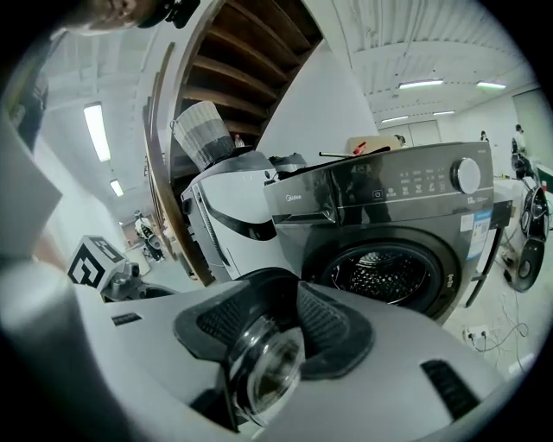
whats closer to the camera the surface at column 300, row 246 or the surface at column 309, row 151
surface at column 300, row 246

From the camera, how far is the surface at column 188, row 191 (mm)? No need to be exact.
762

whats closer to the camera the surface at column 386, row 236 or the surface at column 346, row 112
surface at column 386, row 236

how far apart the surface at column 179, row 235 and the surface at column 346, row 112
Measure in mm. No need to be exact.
2396

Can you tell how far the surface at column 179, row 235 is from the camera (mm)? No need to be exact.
1249

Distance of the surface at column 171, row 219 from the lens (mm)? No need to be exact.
1192

